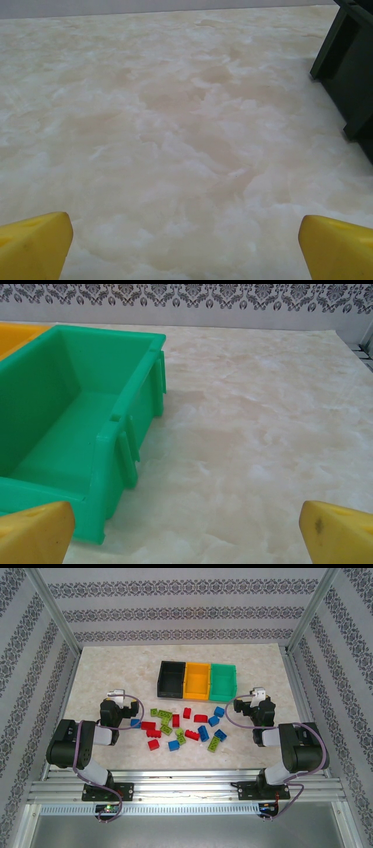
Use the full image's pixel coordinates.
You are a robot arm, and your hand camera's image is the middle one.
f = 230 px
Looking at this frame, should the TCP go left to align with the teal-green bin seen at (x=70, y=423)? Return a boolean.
True
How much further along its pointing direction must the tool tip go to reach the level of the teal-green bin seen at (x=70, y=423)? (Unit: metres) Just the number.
0.151
